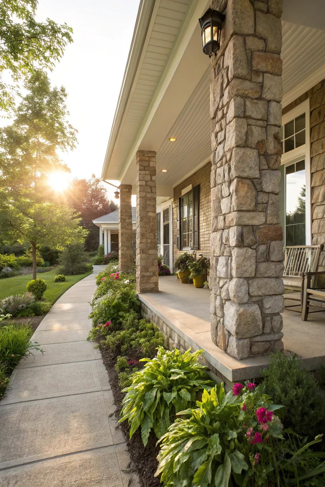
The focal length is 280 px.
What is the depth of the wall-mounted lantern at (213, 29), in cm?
204.1
